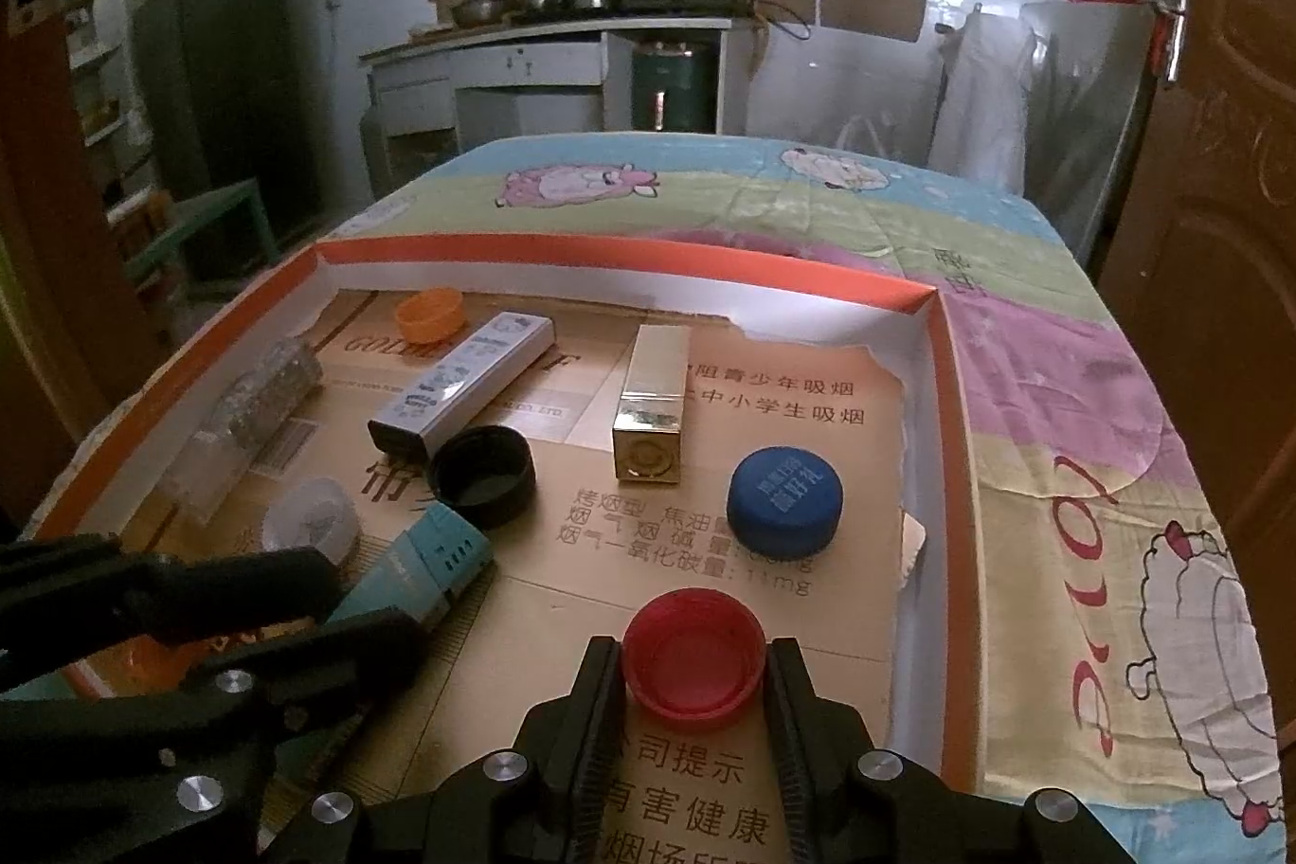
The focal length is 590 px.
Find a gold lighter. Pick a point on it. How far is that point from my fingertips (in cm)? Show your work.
Where the fingertips would meet: at (702, 665), depth ≈ 12.9 cm
Gold lighter: at (648, 424), depth ≈ 15.2 cm
Forward = object depth − fingertip depth = 15.2 − 12.9 = 2.3 cm
Right of the fingertips ≈ -1.4 cm
Down from the fingertips ≈ -5.7 cm
Straight-line distance = √(forward² + right² + down²) = √(2.3² + (-1.4)² + (-5.7)²) = 6.3 cm
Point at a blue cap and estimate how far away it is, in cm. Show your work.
Location: (784, 493)
Edges: (729, 492), (839, 514)
Apparent size = √((839 − 729)² + (514 − 492)²) = 112 px
Real size ≈ 2.8 cm
Distance = focal length × real size ÷ apparent size = 590 × 2.8 ÷ 112 = 14.8 cm
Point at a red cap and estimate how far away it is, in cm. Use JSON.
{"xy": [695, 647], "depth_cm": 12.4}
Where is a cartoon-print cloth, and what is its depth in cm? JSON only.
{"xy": [1126, 685], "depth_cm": 12.7}
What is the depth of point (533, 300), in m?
0.235
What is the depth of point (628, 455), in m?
0.158
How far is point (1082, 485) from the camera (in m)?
0.177
